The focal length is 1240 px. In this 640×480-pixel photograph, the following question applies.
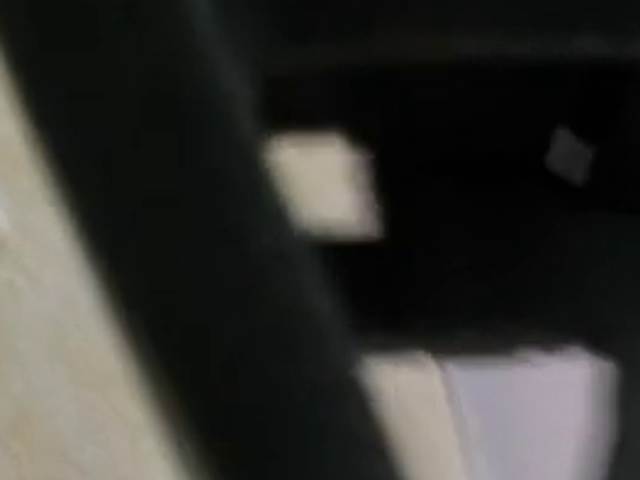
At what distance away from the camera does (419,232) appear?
0.493 feet

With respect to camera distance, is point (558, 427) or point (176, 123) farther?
point (558, 427)

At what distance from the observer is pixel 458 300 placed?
14.8 cm

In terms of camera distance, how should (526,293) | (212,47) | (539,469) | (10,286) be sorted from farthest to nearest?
(539,469) > (10,286) > (526,293) > (212,47)

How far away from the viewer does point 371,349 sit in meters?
0.149

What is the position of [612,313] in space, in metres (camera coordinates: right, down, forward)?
(0.035, 0.009, 0.145)

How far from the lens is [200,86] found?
5.6 cm

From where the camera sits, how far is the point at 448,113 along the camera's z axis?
0.455ft

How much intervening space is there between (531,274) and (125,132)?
98 mm

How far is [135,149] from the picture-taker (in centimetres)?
5.7

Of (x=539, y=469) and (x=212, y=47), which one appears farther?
(x=539, y=469)

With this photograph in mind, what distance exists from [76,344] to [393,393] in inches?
9.88

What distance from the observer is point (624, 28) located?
0.064 metres

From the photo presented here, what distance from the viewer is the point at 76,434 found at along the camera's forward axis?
0.495 m

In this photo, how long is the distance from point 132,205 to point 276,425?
0.039 feet

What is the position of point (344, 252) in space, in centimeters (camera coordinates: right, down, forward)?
(0.3, 0.1, 15.1)

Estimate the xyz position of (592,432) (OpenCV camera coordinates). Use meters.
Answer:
(0.168, 0.118, 0.749)

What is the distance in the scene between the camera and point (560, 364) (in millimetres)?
781

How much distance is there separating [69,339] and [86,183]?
478 mm

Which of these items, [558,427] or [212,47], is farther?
[558,427]

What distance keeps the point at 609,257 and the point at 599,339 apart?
0.40 inches

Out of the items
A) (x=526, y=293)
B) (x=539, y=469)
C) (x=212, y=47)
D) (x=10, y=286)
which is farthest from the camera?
(x=539, y=469)

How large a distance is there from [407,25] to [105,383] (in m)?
0.478
